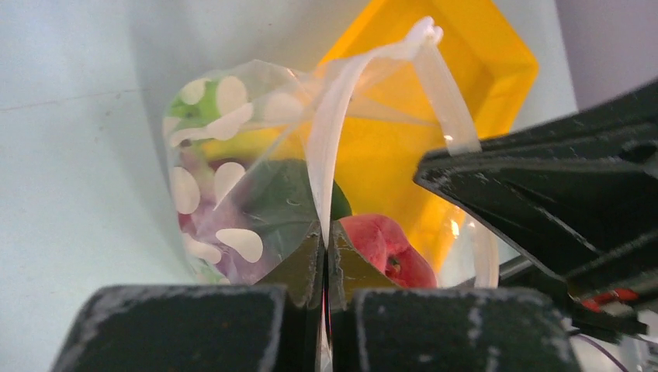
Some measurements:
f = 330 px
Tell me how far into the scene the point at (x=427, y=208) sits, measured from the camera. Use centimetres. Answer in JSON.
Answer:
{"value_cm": 44.1}
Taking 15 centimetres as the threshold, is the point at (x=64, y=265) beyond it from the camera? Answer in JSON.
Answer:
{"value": true}
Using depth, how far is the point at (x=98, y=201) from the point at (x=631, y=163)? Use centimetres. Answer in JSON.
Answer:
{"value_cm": 36.1}
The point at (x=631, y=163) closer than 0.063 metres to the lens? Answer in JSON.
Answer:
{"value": false}
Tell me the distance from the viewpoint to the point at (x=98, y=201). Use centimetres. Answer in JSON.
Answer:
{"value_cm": 29.6}
